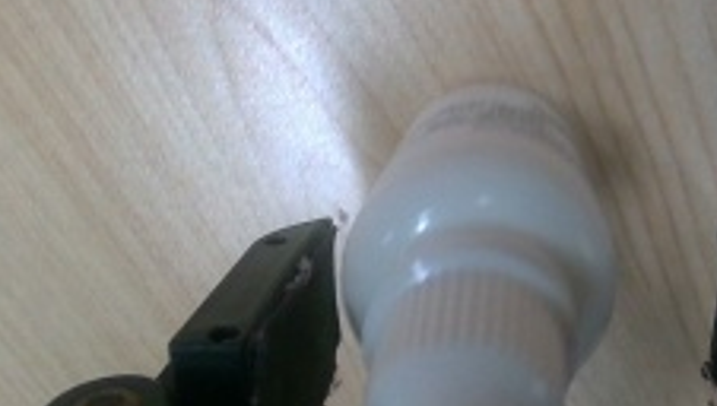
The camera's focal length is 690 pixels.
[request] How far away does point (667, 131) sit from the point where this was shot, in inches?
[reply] Roughly 4.4 in.
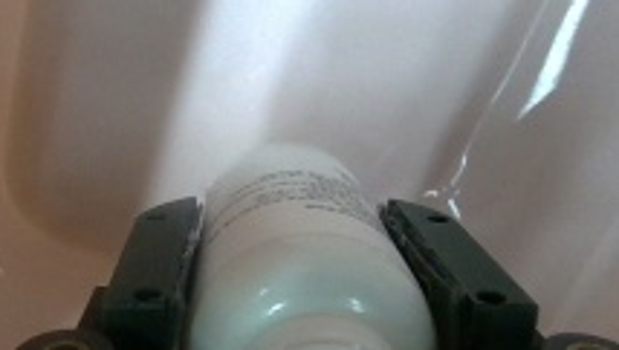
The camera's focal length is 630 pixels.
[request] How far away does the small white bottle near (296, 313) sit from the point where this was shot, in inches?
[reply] Roughly 2.9 in.
